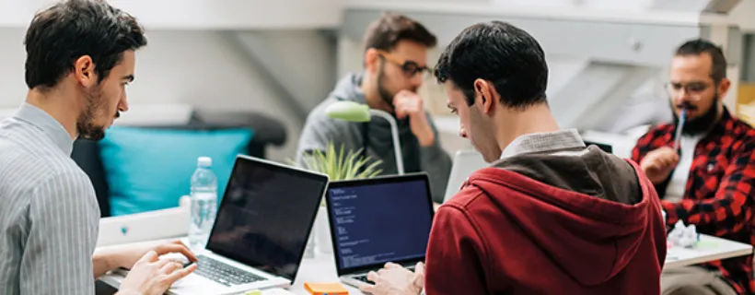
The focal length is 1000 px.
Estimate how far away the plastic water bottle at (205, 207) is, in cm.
300.6
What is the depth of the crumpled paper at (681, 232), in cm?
307.8
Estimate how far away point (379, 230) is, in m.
2.67
